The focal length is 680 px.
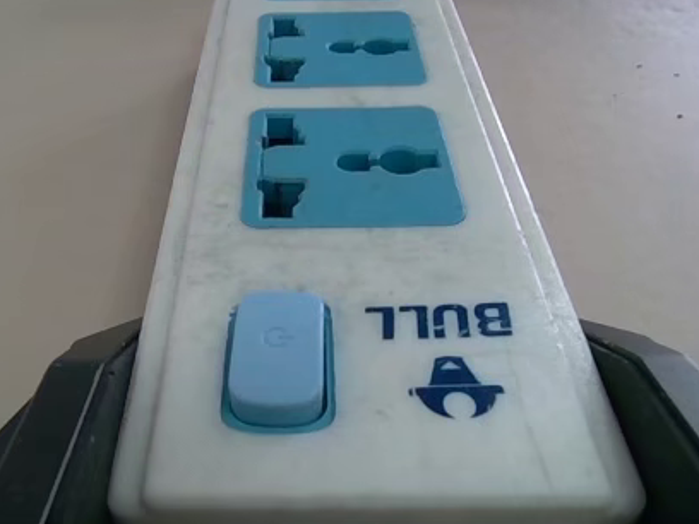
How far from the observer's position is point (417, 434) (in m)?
0.075

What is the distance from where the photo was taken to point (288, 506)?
6.9cm

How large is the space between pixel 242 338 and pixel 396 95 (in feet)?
0.223

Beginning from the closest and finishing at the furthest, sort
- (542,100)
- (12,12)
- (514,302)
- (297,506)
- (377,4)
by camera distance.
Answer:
(297,506) < (514,302) < (377,4) < (542,100) < (12,12)

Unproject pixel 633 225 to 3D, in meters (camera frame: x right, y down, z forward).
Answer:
(0.062, -0.008, 0.155)

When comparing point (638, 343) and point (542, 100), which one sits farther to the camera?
point (542, 100)

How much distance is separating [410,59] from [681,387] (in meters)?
0.088

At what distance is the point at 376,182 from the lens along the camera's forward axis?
10.9 centimetres

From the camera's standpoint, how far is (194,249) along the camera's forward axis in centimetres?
9.7

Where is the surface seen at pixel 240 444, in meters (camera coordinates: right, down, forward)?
(-0.012, 0.020, 0.073)

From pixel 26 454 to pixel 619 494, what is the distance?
6.0 centimetres

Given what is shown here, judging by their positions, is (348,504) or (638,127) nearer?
(348,504)

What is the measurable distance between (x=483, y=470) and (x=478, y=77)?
0.288 feet

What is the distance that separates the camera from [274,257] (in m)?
0.096

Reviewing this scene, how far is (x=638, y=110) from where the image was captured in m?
0.191

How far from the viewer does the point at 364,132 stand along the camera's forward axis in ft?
0.392

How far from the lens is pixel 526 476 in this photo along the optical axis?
0.072 m

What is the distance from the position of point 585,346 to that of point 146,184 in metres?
0.112

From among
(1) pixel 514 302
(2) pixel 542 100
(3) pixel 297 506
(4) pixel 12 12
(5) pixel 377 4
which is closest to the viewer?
(3) pixel 297 506

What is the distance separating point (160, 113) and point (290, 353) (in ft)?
0.412

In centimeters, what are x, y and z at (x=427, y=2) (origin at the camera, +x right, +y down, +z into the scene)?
(1.8, -6.0, 16.0)

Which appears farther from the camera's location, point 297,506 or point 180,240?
point 180,240

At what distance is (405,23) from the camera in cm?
15.2
